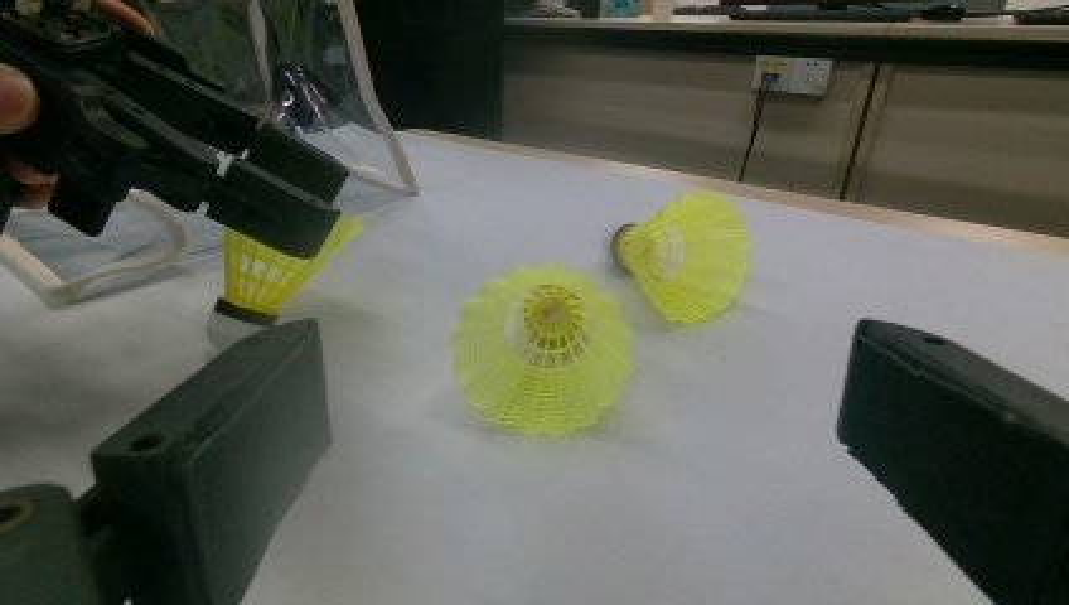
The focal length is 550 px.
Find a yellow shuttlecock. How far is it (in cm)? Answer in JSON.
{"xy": [540, 341], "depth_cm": 24.3}
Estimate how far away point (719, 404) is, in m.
0.218
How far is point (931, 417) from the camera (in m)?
0.073
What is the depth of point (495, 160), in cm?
52.8
